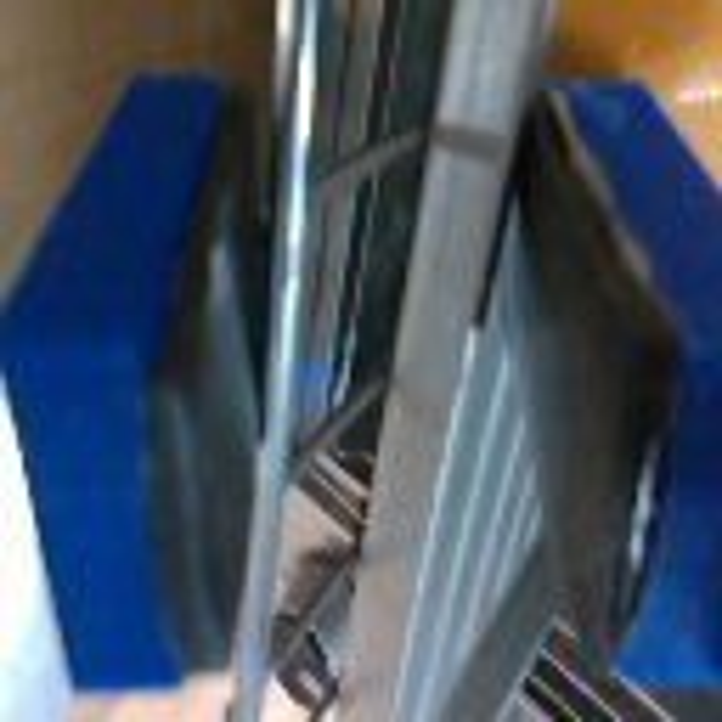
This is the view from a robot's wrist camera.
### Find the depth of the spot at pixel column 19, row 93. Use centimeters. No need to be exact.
The depth is 15cm.

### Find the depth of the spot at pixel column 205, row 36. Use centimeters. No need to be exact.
The depth is 19cm.

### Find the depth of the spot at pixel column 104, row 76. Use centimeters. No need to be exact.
The depth is 16cm.

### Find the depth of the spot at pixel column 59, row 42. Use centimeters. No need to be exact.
The depth is 15cm.

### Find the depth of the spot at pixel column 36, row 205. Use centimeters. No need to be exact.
The depth is 16cm.

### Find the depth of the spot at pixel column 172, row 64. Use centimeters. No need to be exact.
The depth is 18cm.

